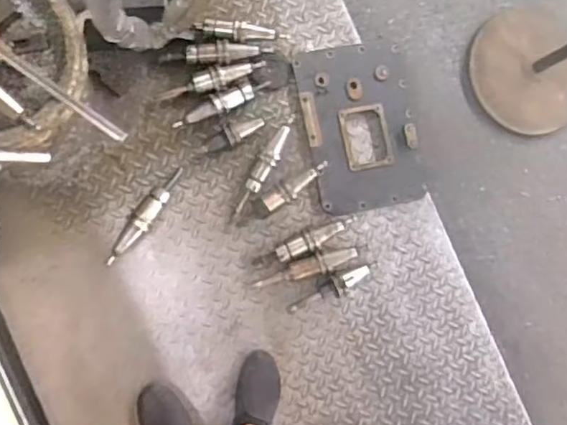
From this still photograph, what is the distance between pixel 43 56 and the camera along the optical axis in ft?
2.948

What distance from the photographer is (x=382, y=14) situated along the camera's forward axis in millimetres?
1640

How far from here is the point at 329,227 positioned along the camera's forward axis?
1228mm

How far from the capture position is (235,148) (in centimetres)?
128.0

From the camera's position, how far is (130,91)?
4.041 ft

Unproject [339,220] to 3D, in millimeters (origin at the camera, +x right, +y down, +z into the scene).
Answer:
(123, 16, 1270)

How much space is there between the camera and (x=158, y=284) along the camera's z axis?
4.001 feet

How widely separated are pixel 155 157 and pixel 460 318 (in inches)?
30.40

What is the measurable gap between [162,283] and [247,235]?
207 millimetres

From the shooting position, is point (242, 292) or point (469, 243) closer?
point (242, 292)

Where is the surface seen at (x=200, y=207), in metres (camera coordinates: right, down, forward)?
(-0.181, -0.012, 1.244)

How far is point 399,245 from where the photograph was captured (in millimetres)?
1308

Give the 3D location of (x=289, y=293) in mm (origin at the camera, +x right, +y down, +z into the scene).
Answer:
(13, 176, 1239)

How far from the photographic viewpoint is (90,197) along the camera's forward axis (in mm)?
1208

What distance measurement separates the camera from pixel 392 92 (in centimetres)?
129.6

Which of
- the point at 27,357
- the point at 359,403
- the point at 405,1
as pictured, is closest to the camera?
the point at 27,357

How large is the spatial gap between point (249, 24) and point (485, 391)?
3.184 feet

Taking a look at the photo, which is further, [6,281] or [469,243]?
[469,243]

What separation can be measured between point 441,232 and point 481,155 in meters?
0.434

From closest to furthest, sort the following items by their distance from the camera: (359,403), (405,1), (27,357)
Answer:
(27,357), (359,403), (405,1)

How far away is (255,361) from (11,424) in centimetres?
48.5

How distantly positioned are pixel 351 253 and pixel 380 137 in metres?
0.271
